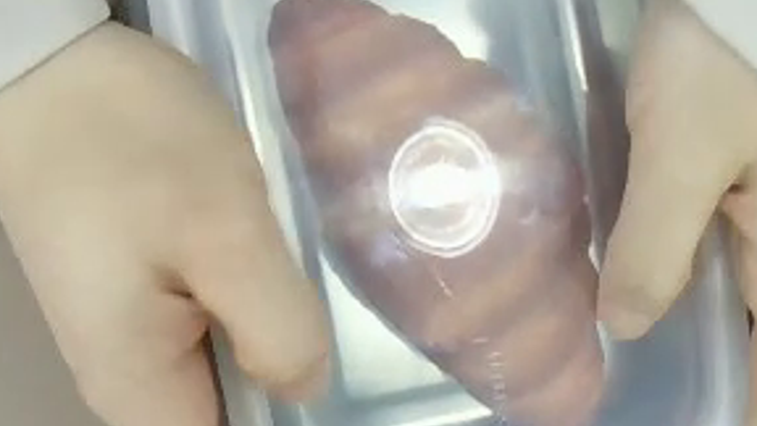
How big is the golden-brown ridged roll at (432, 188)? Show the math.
Real size ≈ 12.8 cm
Opposite edges: (271, 27), (600, 356)
Apparent size = sqrt((600 - 271)^2 + (356 - 27)^2) = 465 px
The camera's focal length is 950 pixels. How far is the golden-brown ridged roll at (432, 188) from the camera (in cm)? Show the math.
Distance from the camera = focal length * real size / apparent size = 950 * 12.8 / 465 = 26.2 cm
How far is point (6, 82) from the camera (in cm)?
18.4
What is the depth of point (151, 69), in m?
0.190
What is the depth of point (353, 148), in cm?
24.2
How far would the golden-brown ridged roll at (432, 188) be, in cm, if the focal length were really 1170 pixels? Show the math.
Distance from the camera = focal length * real size / apparent size = 1170 * 12.8 / 465 = 32.2 cm
